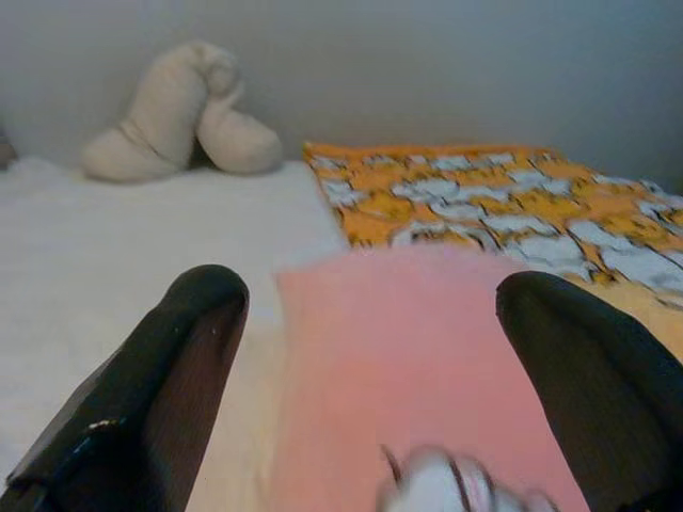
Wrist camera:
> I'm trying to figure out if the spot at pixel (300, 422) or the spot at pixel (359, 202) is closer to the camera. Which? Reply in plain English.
Looks like the spot at pixel (300, 422).
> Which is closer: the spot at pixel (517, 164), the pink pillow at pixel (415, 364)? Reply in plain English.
That would be the pink pillow at pixel (415, 364).
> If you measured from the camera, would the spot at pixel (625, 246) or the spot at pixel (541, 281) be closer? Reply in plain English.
Closer: the spot at pixel (541, 281)
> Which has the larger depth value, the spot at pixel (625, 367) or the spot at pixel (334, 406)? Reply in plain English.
It would be the spot at pixel (334, 406).
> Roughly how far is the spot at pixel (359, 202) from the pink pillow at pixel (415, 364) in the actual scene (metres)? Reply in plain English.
Around 0.653 metres, point to point.
